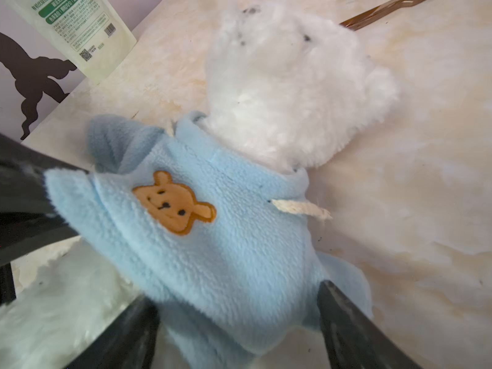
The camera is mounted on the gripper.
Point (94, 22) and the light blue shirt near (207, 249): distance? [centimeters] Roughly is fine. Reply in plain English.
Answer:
A string stretched from point (94, 22) to the light blue shirt near (207, 249) would measure 52 centimetres.
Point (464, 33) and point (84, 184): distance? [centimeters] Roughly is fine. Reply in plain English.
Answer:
A string stretched from point (464, 33) to point (84, 184) would measure 31 centimetres.
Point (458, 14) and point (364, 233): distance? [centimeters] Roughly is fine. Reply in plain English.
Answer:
A string stretched from point (458, 14) to point (364, 233) would measure 23 centimetres.
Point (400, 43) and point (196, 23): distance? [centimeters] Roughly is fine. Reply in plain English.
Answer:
A string stretched from point (400, 43) to point (196, 23) would measure 35 centimetres.
